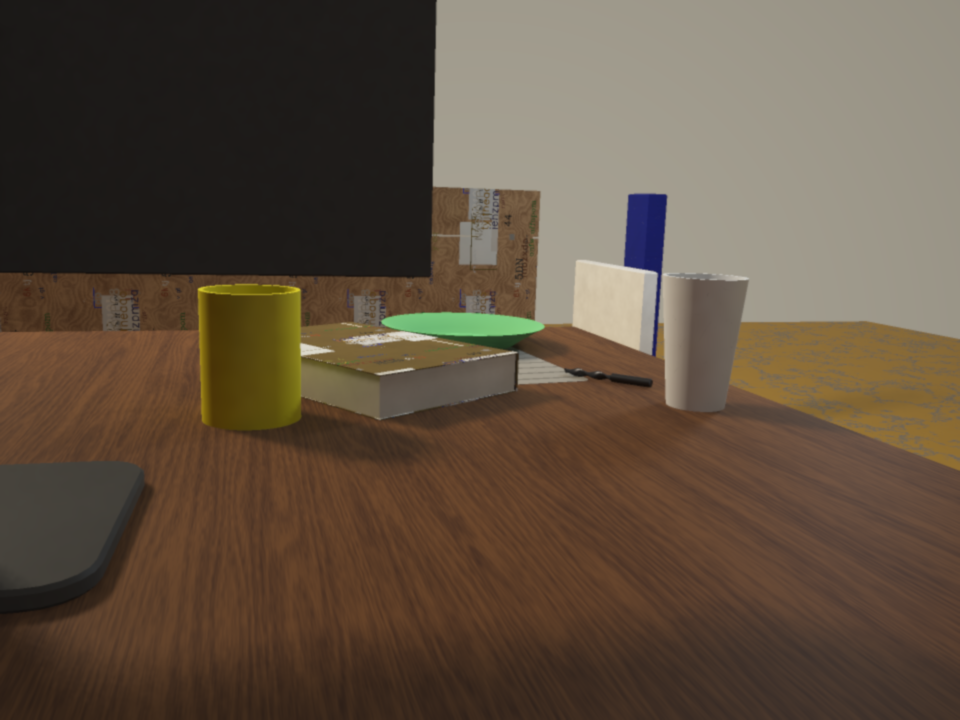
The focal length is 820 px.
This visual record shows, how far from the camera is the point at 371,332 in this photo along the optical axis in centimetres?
82.3

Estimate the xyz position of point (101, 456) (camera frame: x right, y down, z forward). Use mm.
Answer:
(-239, 61, 519)

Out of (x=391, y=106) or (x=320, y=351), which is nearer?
(x=391, y=106)

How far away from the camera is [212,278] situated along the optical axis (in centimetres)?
121.2

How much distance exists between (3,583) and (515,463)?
0.297 meters

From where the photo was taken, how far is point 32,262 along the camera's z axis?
37.2 cm

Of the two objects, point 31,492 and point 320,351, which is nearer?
point 31,492

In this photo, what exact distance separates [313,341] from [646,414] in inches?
12.14

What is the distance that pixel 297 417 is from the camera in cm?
61.7

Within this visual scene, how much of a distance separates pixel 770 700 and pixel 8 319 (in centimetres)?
116.3

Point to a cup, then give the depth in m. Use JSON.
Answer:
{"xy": [700, 337], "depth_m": 0.672}

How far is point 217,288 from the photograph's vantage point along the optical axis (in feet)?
2.040

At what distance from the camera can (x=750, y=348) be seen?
4.897 meters

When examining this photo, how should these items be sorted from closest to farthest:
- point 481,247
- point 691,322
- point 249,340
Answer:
point 249,340
point 691,322
point 481,247

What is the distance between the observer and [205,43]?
0.373 meters

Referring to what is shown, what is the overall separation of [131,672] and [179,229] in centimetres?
19.7

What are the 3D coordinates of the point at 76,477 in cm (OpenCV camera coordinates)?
(-22.0, 6.4, 44.9)

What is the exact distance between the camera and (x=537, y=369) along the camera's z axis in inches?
33.33
